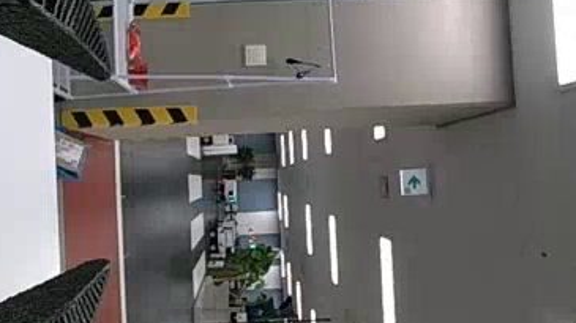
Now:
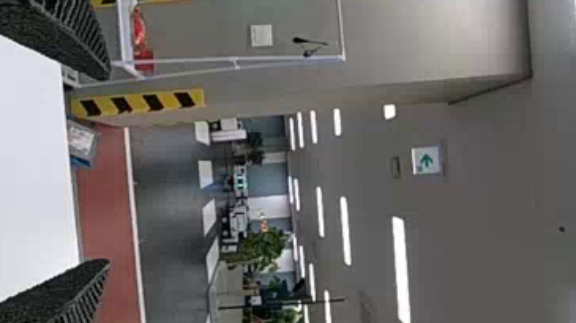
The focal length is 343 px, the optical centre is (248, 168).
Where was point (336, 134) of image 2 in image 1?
[327, 153]
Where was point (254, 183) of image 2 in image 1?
[244, 198]
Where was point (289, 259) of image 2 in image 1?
[276, 276]
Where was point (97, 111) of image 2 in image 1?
[88, 123]
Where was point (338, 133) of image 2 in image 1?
[329, 151]
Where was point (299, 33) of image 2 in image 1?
[292, 55]
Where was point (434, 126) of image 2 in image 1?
[422, 149]
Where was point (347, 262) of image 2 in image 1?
[335, 281]
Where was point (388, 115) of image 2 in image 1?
[378, 136]
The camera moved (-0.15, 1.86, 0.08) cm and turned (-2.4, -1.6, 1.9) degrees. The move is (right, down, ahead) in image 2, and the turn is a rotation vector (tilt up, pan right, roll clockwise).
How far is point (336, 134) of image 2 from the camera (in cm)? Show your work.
In image 1: (327, 153)
Lens distortion: small
Corrected for the turn = (327, 153) rotated by (2.4, 1.6, -1.9) degrees = (337, 136)
Shift in y = 136 - 134 = 2 px, too small to triangulate
Estimated depth ≈ 646.4 cm
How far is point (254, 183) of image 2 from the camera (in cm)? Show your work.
In image 1: (244, 198)
Lens distortion: small
Corrected for the turn = (244, 198) rotated by (2.4, 1.6, -1.9) degrees = (254, 184)
Shift in y = 184 - 183 = 1 px, too small to triangulate
Estimated depth ≈ 1021.6 cm
